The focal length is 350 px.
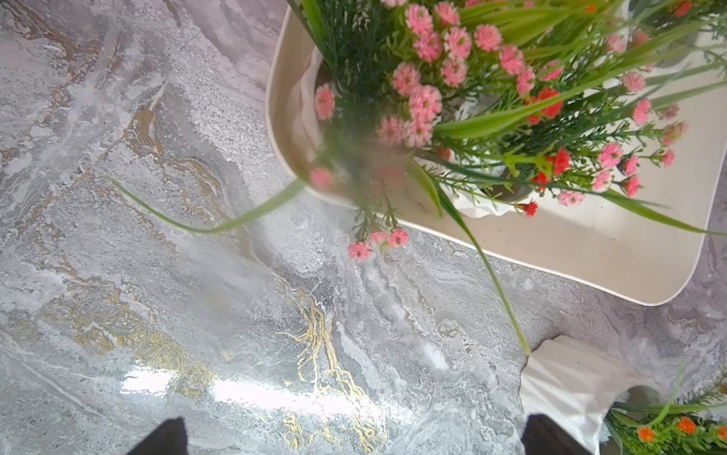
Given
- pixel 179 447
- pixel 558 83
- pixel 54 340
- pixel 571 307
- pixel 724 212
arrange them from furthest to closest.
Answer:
pixel 724 212 → pixel 571 307 → pixel 54 340 → pixel 558 83 → pixel 179 447

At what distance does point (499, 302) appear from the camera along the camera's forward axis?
33.3 centimetres

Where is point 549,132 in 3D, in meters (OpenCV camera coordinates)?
(0.076, -0.036, 0.146)

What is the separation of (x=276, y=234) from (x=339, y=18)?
162 mm

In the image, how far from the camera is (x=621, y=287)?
298 millimetres

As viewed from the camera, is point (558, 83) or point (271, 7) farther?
point (271, 7)

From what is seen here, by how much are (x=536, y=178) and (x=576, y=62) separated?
0.06 m

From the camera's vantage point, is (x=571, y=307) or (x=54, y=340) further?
(x=571, y=307)

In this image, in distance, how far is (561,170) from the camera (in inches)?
5.36

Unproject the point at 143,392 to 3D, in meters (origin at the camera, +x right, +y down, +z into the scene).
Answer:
(-0.159, 0.111, 0.245)

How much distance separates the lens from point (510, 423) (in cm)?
34.7

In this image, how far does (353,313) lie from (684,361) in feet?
1.37

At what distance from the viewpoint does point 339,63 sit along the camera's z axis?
154 mm

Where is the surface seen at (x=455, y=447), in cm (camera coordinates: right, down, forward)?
(8.7, 19.6, 32.8)

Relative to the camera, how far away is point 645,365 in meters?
0.40

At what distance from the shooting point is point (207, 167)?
0.821 feet

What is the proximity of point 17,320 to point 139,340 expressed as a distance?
0.236 feet

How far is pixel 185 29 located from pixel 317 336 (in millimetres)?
231

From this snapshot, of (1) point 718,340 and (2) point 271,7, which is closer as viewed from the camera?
(2) point 271,7

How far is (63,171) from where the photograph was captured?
8.83 inches

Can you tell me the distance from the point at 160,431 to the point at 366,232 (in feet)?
0.34

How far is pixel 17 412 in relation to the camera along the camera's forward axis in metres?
0.22

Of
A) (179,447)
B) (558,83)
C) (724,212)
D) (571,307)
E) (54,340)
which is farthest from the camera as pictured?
(724,212)
